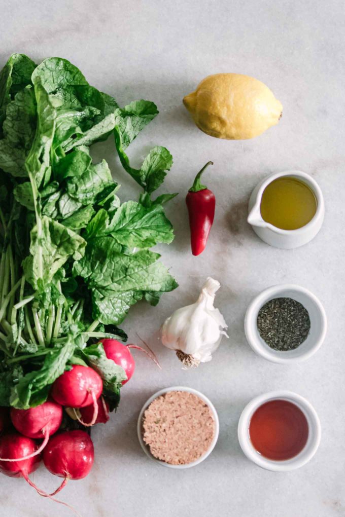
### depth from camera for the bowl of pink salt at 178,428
About 30.4 in.

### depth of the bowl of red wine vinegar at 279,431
Around 30.7 in.

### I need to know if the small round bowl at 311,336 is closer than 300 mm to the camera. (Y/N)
N

